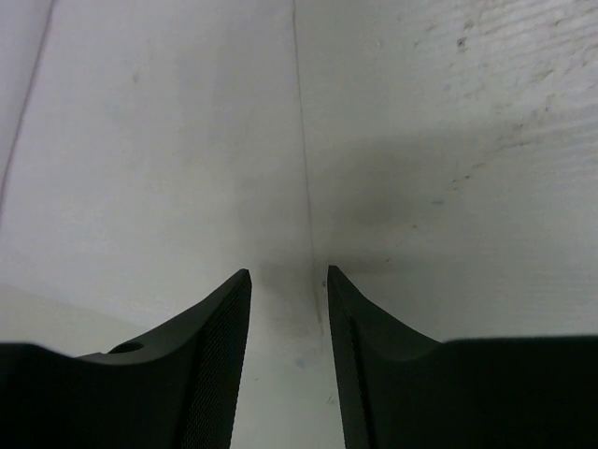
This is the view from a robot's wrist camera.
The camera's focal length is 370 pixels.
point <559, 259> camera depth:
11.4 centimeters
camera range to point <271, 40>:
13.3 centimeters
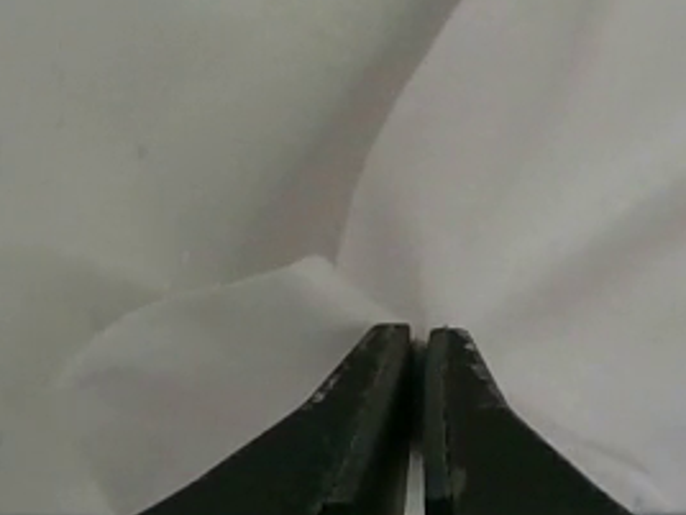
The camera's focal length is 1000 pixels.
point <551, 32> camera depth:
24.4 centimeters
camera range to point <485, 462>:
9.0 centimeters
